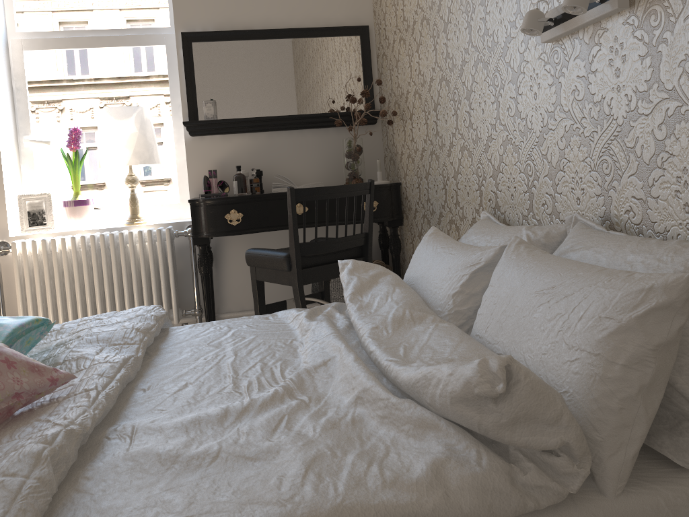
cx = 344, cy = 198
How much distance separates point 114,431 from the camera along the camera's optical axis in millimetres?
1010

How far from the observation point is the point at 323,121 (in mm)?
3381

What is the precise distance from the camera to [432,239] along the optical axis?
1.79 meters

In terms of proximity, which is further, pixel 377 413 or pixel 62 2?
pixel 62 2

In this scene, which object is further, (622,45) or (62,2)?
(62,2)

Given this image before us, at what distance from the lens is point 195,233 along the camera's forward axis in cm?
299

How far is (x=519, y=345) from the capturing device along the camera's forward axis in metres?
1.05

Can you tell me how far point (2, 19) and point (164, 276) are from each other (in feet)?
5.63

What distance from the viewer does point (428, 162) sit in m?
2.66

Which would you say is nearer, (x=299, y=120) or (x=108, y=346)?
(x=108, y=346)

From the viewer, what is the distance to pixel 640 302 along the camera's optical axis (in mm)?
852

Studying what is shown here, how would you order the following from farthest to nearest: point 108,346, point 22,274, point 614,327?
point 22,274 → point 108,346 → point 614,327

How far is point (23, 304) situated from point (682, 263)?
306 cm

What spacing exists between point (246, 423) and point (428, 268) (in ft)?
2.54

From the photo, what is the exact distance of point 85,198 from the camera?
346cm

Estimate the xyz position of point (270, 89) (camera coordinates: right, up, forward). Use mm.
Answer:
(-421, 620, 3364)

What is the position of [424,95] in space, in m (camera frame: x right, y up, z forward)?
(0.35, 0.46, 2.64)

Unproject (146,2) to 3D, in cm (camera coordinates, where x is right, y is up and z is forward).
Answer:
(-117, 116, 352)

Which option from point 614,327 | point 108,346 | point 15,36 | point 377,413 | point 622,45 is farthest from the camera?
point 15,36

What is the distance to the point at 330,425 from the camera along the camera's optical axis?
966mm

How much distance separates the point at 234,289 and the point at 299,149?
0.87 metres

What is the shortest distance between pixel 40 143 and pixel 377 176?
1909 mm

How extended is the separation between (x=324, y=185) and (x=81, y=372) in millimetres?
2297
